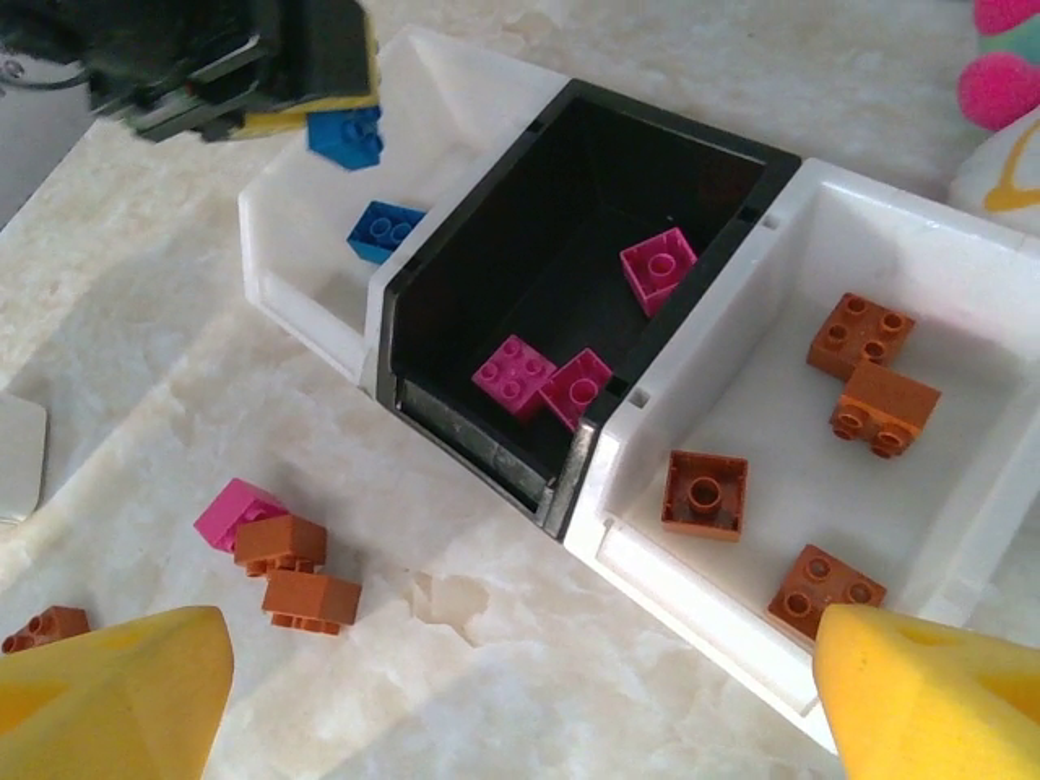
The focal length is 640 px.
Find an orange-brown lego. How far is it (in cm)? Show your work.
Pixel: (862, 332)
Edge pixels: (841, 378), (878, 304)
Apparent size = sqrt((878 - 841)^2 + (378 - 304)^2) = 83 px
Physical size: about 3.6 cm
Distance from the camera = focal length * physical size / apparent size = 640 * 3.6 / 83 = 27.8 cm
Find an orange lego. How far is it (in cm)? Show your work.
Pixel: (706, 483)
Edge pixels: (700, 535), (711, 455)
Apparent size = sqrt((711 - 700)^2 + (535 - 455)^2) = 81 px
Physical size: about 3.4 cm
Distance from the camera = focal length * physical size / apparent size = 640 * 3.4 / 81 = 26.9 cm
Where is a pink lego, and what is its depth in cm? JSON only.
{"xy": [239, 504], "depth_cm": 31.7}
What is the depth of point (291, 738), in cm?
29.4
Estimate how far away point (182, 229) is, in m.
0.47
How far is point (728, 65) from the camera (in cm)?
39.1
